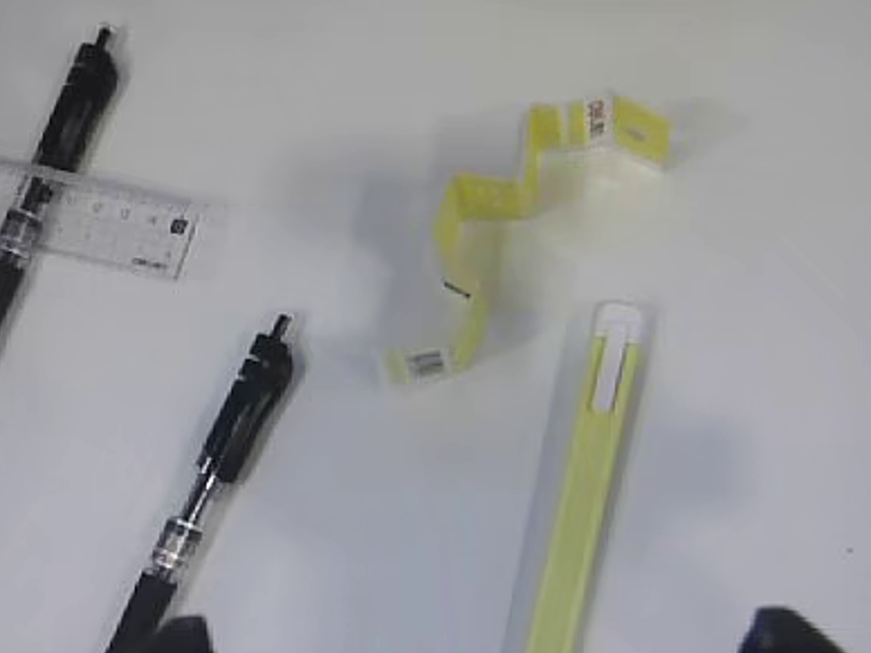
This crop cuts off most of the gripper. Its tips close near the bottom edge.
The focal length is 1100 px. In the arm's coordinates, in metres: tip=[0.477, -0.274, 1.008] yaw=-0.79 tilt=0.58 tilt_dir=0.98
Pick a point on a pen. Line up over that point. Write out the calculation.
Pen: pixel (88, 86)
Spot straight below the gripper: (548, 592)
Gap right in the image ≈ -0.161 m
Gap up in the image ≈ 0.176 m
Image right, in the arm's axes = (cos(yaw), sin(yaw)) = (cos(-0.79), sin(-0.79)) = (0.704, -0.710)
Image up, in the arm's axes = (-sin(yaw), cos(yaw)) = (0.710, 0.704)
Move = gap right * image right + gap up * image up = -0.161 * (0.704, -0.710) + 0.176 * (0.710, 0.704) = (0.012, 0.238) m
New position = tip + move = (0.477, -0.274) + (0.012, 0.238) = (0.489, -0.036) m
Length of the move = sqrt(0.012^2 + 0.238^2) = 0.238 m
Lined up already (within 0.02 m)? 0.238 >= 0.02, so no
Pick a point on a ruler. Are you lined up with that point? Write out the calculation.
Ruler: pixel (133, 230)
Spot straight below the gripper: (548, 592)
Gap right in the image ≈ -0.139 m
Gap up in the image ≈ 0.121 m
Image right, in the arm's axes = (cos(yaw), sin(yaw)) = (cos(-0.79), sin(-0.79)) = (0.704, -0.710)
Image up, in the arm's axes = (-sin(yaw), cos(yaw)) = (0.710, 0.704)
Move = gap right * image right + gap up * image up = -0.139 * (0.704, -0.710) + 0.121 * (0.710, 0.704) = (-0.012, 0.184) m
New position = tip + move = (0.477, -0.274) + (-0.012, 0.184) = (0.465, -0.090) m
Length of the move = sqrt((-0.012)^2 + 0.184^2) = 0.184 m
Lined up (within 0.02 m)? 0.184 >= 0.02, so no
